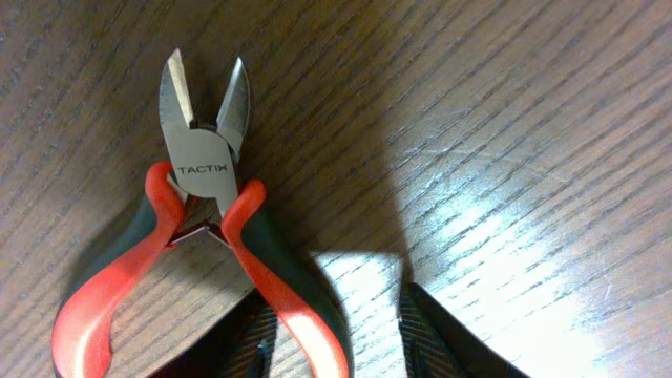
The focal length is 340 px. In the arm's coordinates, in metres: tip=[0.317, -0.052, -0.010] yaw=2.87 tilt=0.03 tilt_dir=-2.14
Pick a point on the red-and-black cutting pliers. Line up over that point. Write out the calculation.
Red-and-black cutting pliers: pixel (204, 146)
Where the gripper would land: (332, 312)
Offset right in the image ≈ -0.025 m
Offset up in the image ≈ 0.050 m
Image right, in the arm's axes = (cos(yaw), sin(yaw)) = (cos(2.87), sin(2.87)) = (-0.963, 0.268)
Image up, in the arm's axes = (-sin(yaw), cos(yaw)) = (-0.268, -0.963)
Move = offset right × image right + offset up × image up = -0.025 × (-0.963, 0.268) + 0.050 × (-0.268, -0.963) = (0.011, -0.055) m
Goal = tip + move = (0.317, -0.052) + (0.011, -0.055) = (0.328, -0.107) m
Distance to move = √(0.011² + (-0.055)²) = 0.056 m
Lined up before moving (within 0.02 m)? 0.056 ≥ 0.02, so no
